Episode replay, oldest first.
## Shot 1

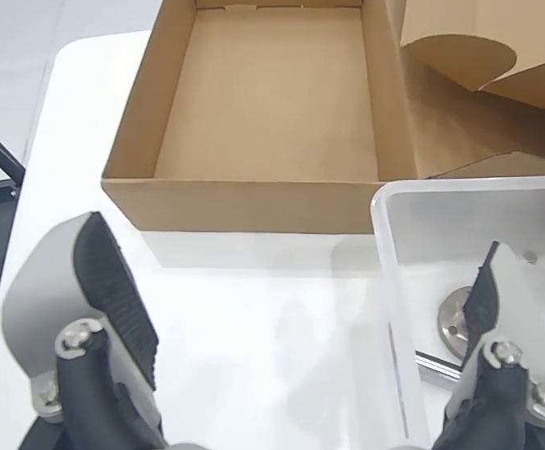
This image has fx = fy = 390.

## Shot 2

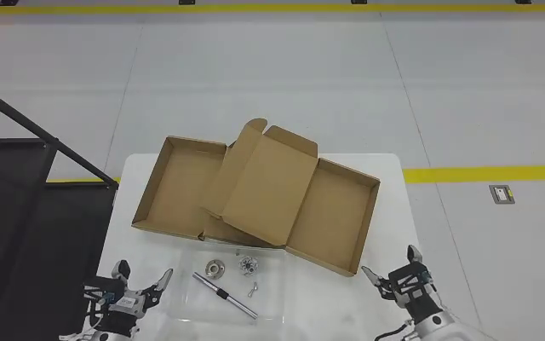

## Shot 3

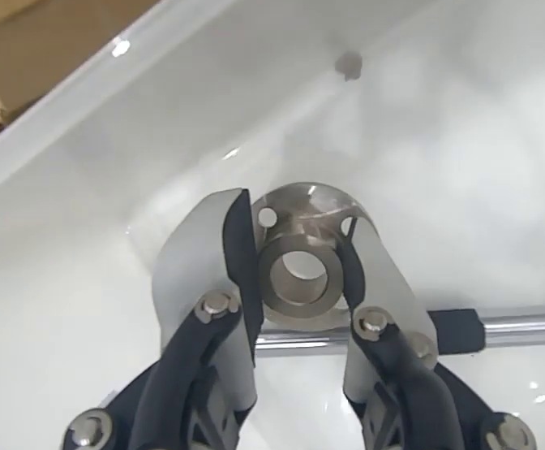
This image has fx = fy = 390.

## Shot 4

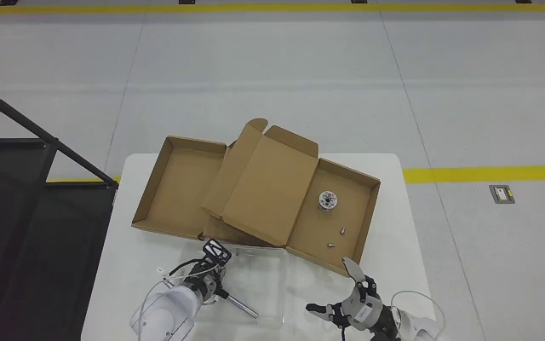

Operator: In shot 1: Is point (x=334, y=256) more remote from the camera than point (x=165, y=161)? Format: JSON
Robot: {"estimate": false}
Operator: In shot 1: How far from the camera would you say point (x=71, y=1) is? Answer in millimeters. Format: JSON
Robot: {"estimate_mm": 1582}
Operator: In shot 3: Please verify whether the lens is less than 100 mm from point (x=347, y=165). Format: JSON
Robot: {"estimate": false}
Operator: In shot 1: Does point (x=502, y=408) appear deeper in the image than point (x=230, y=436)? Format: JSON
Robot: {"estimate": false}
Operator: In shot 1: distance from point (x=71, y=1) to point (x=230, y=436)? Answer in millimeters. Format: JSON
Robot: {"estimate_mm": 1885}
